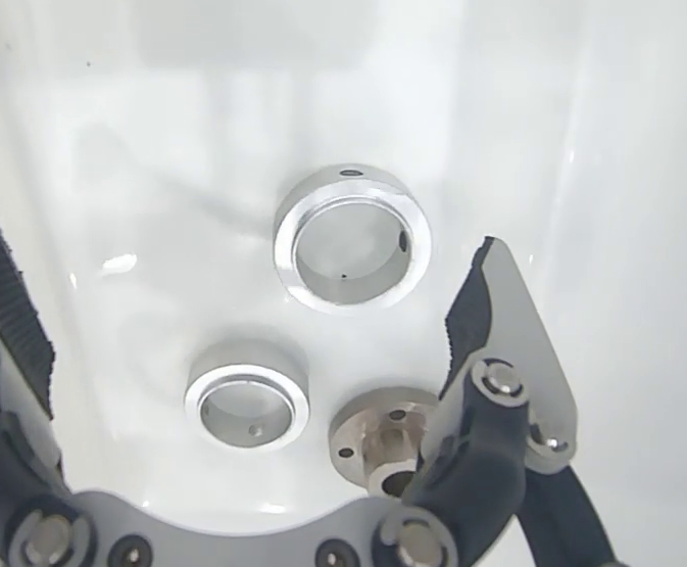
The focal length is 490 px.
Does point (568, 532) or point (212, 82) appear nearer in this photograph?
point (568, 532)

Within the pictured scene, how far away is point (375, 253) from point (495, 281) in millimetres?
65

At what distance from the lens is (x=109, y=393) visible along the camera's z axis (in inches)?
7.92

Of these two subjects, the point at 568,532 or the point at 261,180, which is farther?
the point at 261,180

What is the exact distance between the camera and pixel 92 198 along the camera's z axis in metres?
0.152

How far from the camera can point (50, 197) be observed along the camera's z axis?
0.150 m

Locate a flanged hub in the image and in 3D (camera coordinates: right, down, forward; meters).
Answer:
(386, 437), at (0.016, 0.060, 0.209)

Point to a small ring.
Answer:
[247, 404]

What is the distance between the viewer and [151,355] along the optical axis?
0.629ft

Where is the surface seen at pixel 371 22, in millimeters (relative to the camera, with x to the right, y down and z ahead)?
(9, -74, 135)

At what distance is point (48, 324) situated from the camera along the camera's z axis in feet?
0.584

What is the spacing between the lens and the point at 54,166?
0.144 meters

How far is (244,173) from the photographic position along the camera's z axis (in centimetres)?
15.4

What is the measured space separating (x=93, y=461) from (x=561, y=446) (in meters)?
0.209

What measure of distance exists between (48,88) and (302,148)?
83 millimetres

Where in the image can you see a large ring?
(352, 249)

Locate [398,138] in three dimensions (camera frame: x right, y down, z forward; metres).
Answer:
(0.017, -0.045, 0.155)

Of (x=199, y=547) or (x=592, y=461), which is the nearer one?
(x=199, y=547)

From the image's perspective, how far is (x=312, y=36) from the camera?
135 mm

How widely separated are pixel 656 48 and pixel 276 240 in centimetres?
12.4
